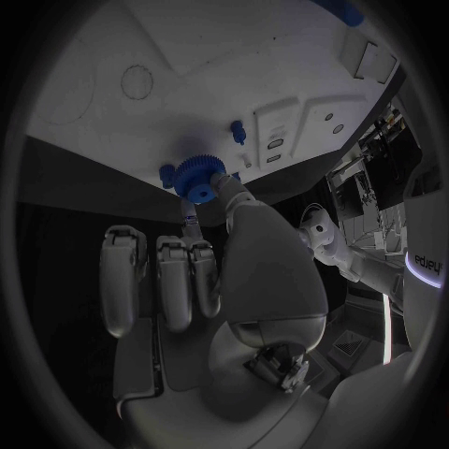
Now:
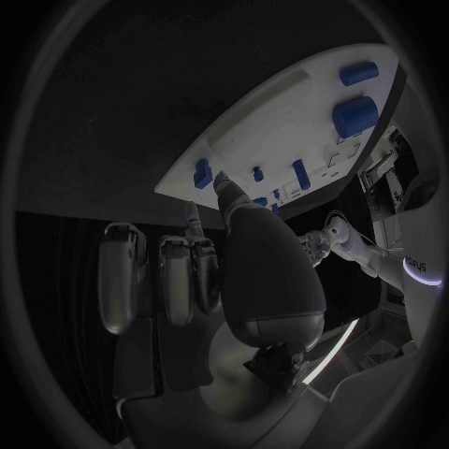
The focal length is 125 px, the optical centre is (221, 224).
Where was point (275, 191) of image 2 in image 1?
[234, 124]
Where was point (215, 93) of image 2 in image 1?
out of view
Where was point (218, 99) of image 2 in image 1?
out of view
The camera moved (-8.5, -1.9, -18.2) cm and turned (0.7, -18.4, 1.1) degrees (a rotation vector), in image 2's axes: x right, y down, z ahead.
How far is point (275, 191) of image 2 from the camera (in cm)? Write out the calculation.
Match in image 1: (234, 124)
Lens distortion: too large to triangulate
Depth by eye ~ 28.9 cm
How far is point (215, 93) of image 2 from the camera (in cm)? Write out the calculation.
Match in image 1: out of view, so can't triangulate
Depth by eye ~ 9.0 cm
